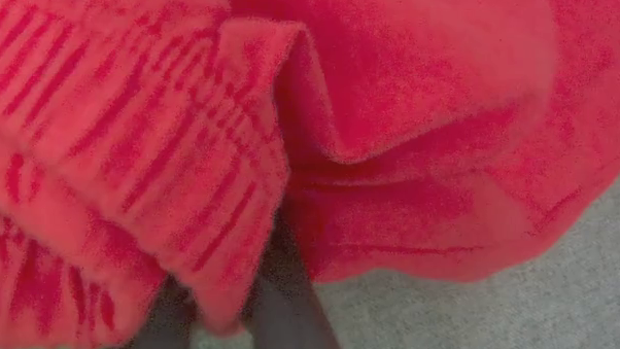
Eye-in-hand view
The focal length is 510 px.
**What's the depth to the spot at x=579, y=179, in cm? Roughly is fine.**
13 centimeters

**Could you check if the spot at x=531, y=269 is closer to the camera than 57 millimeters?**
No

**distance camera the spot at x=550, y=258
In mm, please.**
139 millimeters

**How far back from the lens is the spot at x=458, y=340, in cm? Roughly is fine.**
13 centimeters

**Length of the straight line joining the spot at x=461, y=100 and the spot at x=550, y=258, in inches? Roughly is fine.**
3 inches

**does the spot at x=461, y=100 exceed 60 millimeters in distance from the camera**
Yes

